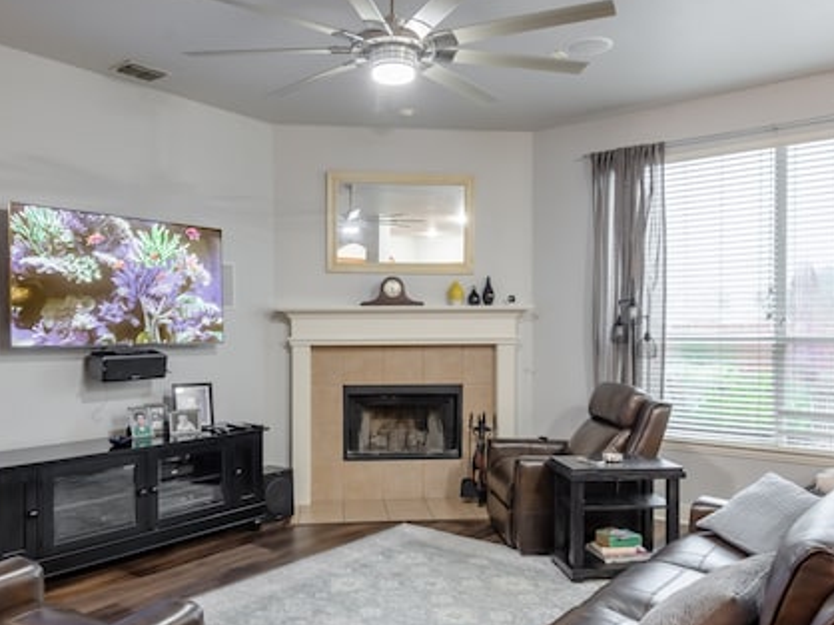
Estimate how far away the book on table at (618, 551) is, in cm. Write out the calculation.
Opposite edges: (586, 550), (650, 555)
True size ≈ 34.4 cm
Size in the image = √((650 - 586)² + (555 - 550)²) = 64 px
Focal length ≈ 680 px
Distance from the camera = focal length × true size / size in the image = 680 × 34.4 / 64 = 365.5 cm
